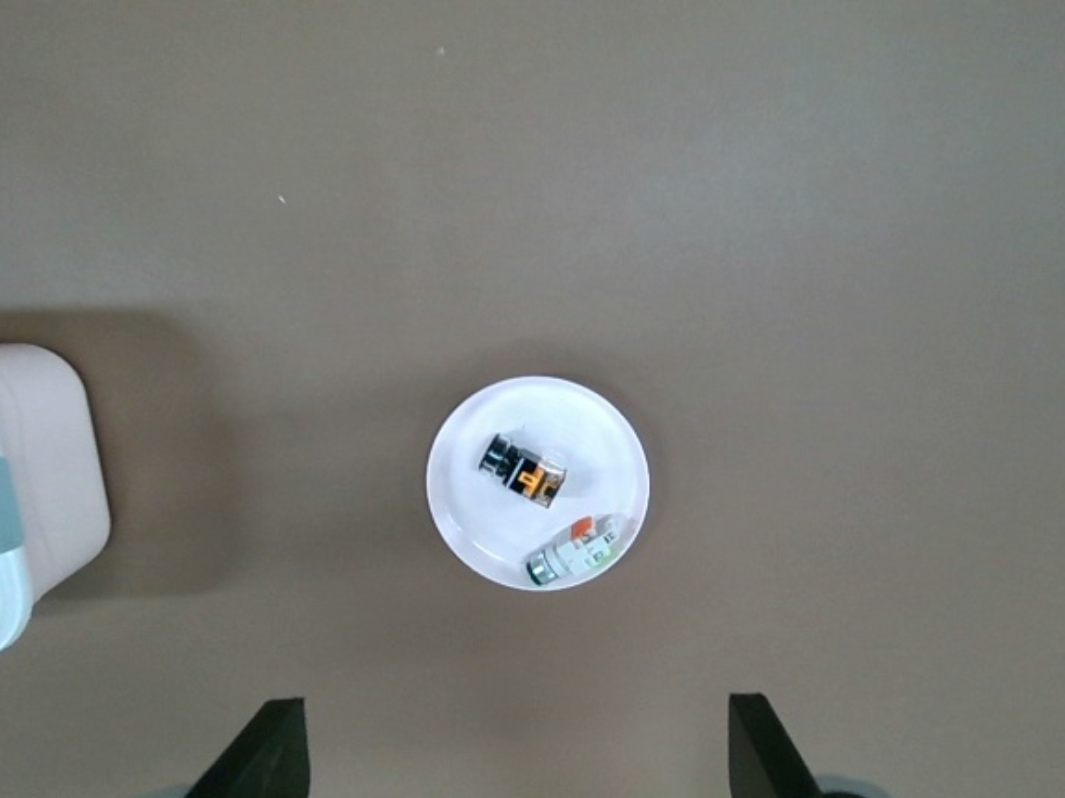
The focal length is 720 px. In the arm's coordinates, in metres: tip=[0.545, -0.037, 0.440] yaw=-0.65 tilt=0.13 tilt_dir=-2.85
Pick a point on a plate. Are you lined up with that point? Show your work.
Plate: at (553, 418)
Spot straight below the gripper: (584, 405)
Gap right in the image: about -0.026 m
Gap up in the image: about -0.011 m
Image right, in the arm's axes = (cos(yaw), sin(yaw)) = (cos(-0.65), sin(-0.65)) = (0.796, -0.605)
Image up, in the arm's axes = (-sin(yaw), cos(yaw)) = (0.605, 0.796)
Move = gap right * image right + gap up * image up = -0.026 * (0.796, -0.605) + (-0.011) * (0.605, 0.796) = (-0.027, 0.007) m
Target = tip + move = (0.545, -0.037) + (-0.027, 0.007) = (0.518, -0.030) m
Distance to move = sqrt((-0.027)^2 + 0.007^2) = 0.028 m
Lined up (within 0.02 m)? 0.028 >= 0.02, so no
